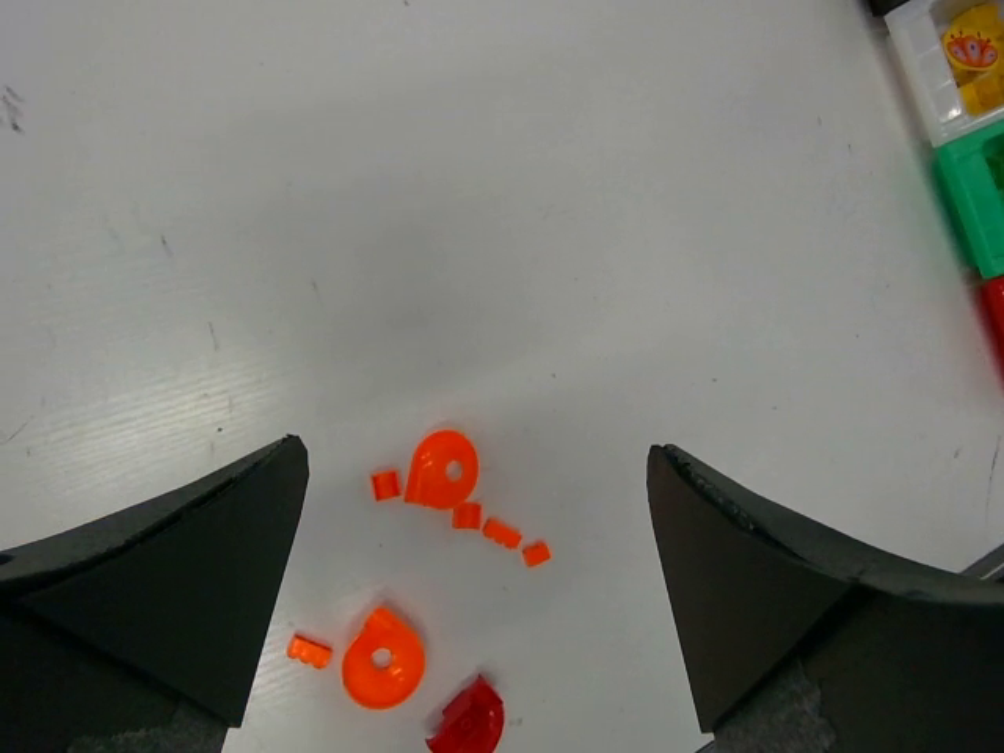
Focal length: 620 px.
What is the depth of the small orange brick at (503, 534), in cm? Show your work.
True span ≈ 2.5 cm
Opposite edges: (484, 524), (519, 543)
Apparent span = √((519 − 484)² + (543 − 524)²) = 40 px
Distance = focal length × true span ÷ apparent span = 620 × 2.5 ÷ 40 = 38.8 cm
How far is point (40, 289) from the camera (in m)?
0.331
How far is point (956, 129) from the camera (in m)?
0.509
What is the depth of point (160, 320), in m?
0.348
